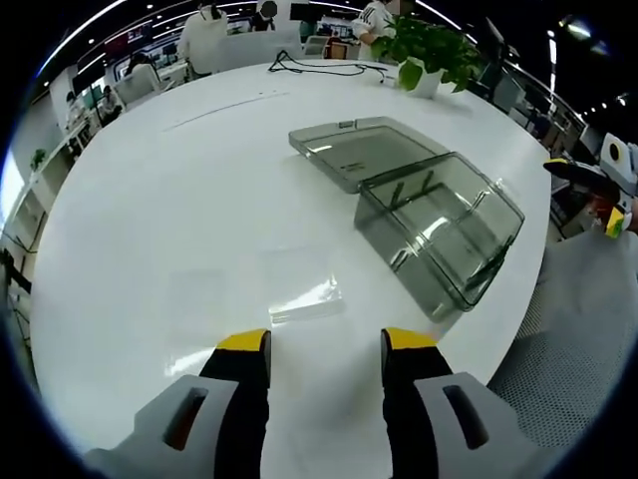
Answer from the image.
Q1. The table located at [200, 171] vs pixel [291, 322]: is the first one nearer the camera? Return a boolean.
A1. false

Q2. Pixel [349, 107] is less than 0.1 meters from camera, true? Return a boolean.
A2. false

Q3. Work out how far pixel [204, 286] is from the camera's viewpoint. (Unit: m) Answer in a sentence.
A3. The range from the camera to pixel [204, 286] is 0.140 meters.

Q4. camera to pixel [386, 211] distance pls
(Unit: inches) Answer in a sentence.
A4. The distance between the lens and pixel [386, 211] is 5.3 inches.

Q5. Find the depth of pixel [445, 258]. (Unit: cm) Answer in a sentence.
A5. From the viewpoint of this photo, pixel [445, 258] is 16.8 centimeters away.

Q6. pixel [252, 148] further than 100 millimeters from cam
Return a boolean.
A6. true

